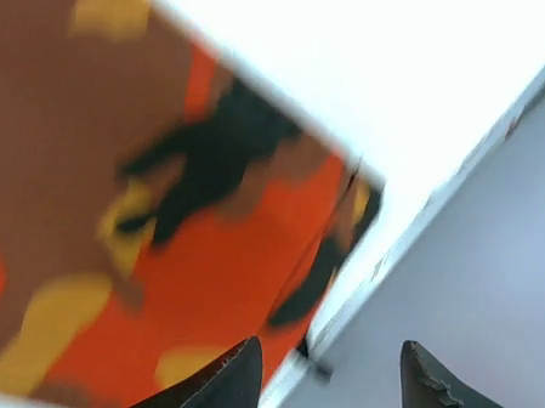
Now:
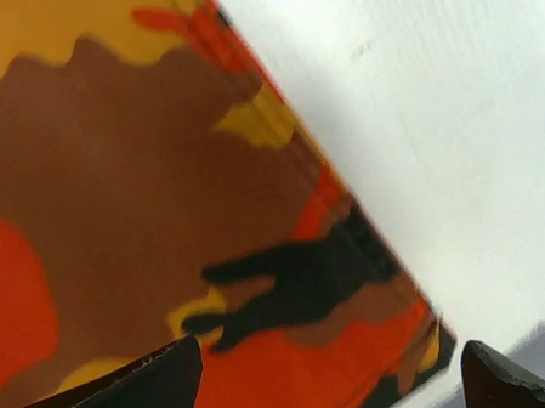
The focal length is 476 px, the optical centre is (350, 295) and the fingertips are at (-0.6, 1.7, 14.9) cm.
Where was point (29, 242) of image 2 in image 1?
out of view
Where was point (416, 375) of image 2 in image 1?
[354, 226]
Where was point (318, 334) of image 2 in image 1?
[249, 205]
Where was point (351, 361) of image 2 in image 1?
[289, 227]
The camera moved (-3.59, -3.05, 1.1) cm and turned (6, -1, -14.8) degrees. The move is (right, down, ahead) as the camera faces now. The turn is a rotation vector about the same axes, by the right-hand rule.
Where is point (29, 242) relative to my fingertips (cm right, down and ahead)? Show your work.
In image 1: out of view, so can't triangulate
Depth ~ 17.6 cm
Right of the camera ~ -12.1 cm
Down from the camera ~ -2.0 cm
From the fingertips = (right, down, depth) - fingertips = (-12.1, -2.0, 17.6) - (-0.6, 1.7, 14.9) = (-11.5, -3.7, 2.7) cm
Between the fingers? no
